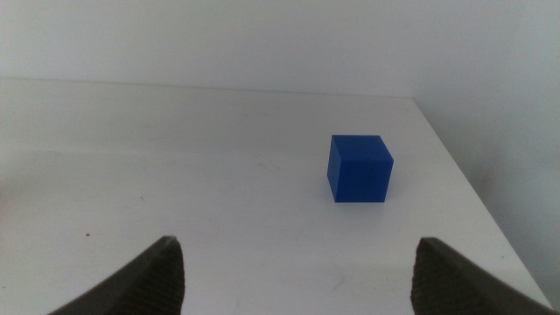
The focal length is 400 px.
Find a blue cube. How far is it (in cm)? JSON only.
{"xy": [360, 158], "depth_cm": 38.0}
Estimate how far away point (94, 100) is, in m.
0.556
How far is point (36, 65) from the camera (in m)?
0.640
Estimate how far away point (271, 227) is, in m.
0.371
